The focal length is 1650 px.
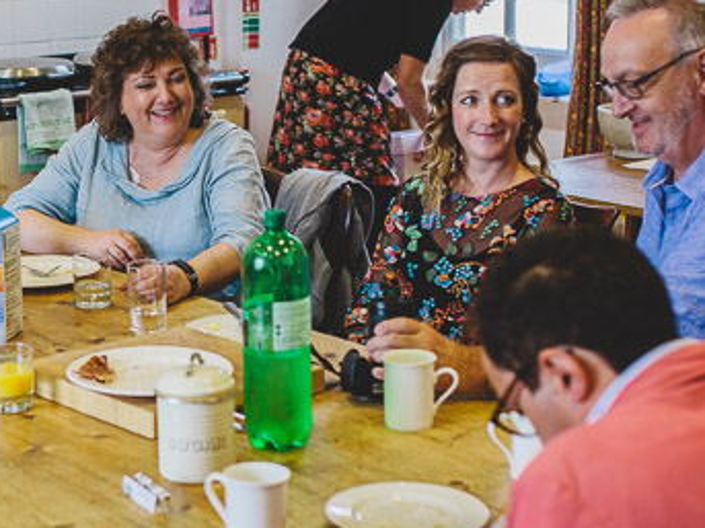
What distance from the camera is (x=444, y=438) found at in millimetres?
2397

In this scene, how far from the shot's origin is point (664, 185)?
2845 mm

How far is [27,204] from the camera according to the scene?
12.1 feet

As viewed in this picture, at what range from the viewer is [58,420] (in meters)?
2.48

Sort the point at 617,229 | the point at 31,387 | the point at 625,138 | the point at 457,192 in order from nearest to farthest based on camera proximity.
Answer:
the point at 31,387
the point at 457,192
the point at 617,229
the point at 625,138

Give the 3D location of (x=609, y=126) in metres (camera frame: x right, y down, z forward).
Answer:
(0.73, -0.40, 4.83)

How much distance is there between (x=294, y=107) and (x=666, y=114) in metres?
2.36

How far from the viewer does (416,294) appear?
10.3 ft

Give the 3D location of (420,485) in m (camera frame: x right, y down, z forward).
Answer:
(0.09, 0.29, 2.17)

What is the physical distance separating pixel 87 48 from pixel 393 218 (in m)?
3.19

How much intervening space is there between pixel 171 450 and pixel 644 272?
0.78 m

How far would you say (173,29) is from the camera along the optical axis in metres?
3.51

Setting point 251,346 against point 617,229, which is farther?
point 617,229

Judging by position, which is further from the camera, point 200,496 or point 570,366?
point 200,496

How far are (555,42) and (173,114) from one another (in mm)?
3467

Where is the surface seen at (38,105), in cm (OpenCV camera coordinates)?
(-101, -51, 524)

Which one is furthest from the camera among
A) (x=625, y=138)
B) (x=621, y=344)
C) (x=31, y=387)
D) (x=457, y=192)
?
(x=625, y=138)

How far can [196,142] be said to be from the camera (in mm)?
3569

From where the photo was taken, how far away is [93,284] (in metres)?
3.16

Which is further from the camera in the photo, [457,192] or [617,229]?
[617,229]

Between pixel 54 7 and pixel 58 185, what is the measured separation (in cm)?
250

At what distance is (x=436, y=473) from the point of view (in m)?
2.25

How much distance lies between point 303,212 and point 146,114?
1.30 feet
